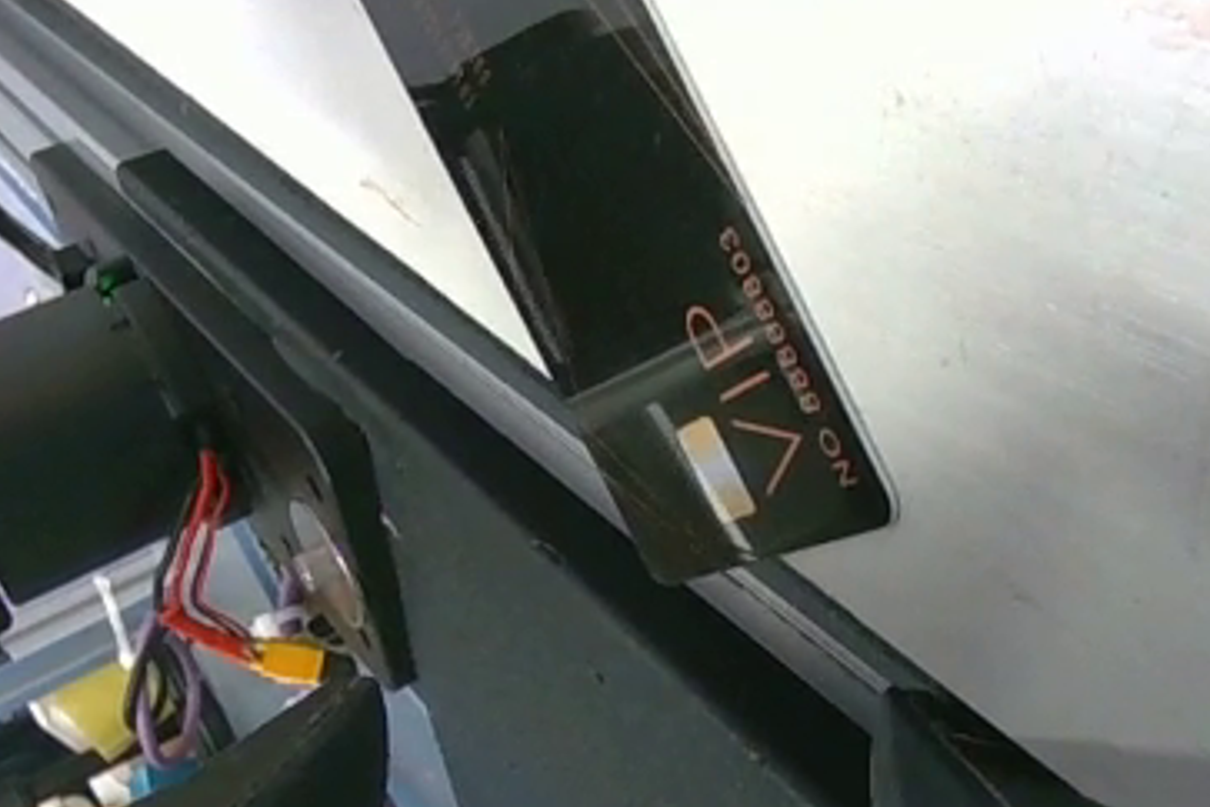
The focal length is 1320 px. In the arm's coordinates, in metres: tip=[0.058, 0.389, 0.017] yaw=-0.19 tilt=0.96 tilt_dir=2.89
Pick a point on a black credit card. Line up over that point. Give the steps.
Black credit card: at (608, 208)
Going straight down, the gripper lands at: (768, 626)
Offset right in the image ~ -0.023 m
Offset up in the image ~ 0.047 m
Image right, in the arm's axes = (cos(yaw), sin(yaw)) = (cos(-0.19), sin(-0.19)) = (0.982, -0.189)
Image up, in the arm's axes = (-sin(yaw), cos(yaw)) = (0.189, 0.982)
Move = offset right * image right + offset up * image up = -0.023 * (0.982, -0.189) + 0.047 * (0.189, 0.982) = (-0.014, 0.051) m
Goal = tip + move = (0.058, 0.389) + (-0.014, 0.051) = (0.044, 0.440) m
Distance to move = sqrt((-0.014)**2 + 0.051**2) = 0.053 m
Lined up before the move (within 0.02 m)? 0.053 >= 0.02, so no
